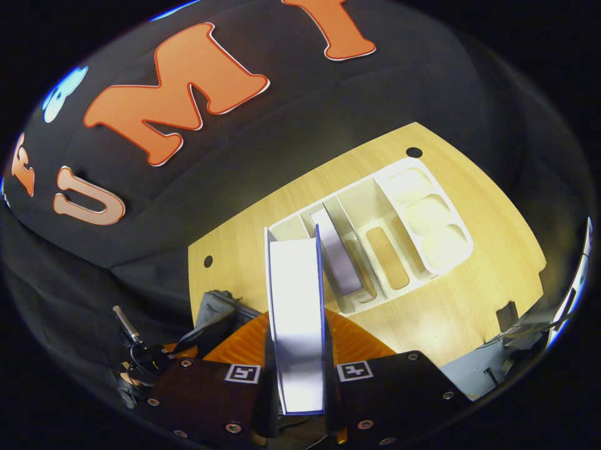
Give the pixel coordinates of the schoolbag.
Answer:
(215, 313)

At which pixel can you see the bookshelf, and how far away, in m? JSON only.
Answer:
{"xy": [421, 219], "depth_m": 0.309}

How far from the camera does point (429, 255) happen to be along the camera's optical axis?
285 millimetres

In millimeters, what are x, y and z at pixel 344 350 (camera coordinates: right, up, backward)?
(24, -73, -82)

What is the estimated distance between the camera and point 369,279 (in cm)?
44.4

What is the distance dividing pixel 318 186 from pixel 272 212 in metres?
0.190

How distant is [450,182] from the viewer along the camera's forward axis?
1.449 ft

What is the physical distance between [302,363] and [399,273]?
1.326 feet

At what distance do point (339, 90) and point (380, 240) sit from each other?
0.451 meters

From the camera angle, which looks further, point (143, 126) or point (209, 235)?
point (209, 235)

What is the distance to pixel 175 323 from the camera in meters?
0.848

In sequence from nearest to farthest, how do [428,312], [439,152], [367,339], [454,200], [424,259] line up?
[367,339] < [424,259] < [428,312] < [454,200] < [439,152]

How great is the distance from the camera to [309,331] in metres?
0.106

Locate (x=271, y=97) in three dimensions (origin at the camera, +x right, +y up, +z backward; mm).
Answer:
(-62, 332, -369)

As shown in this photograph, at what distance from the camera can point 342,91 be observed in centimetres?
39.8

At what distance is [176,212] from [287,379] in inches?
27.36

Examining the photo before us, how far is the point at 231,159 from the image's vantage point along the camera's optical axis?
0.509 m

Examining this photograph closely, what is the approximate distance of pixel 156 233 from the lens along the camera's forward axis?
0.667 metres
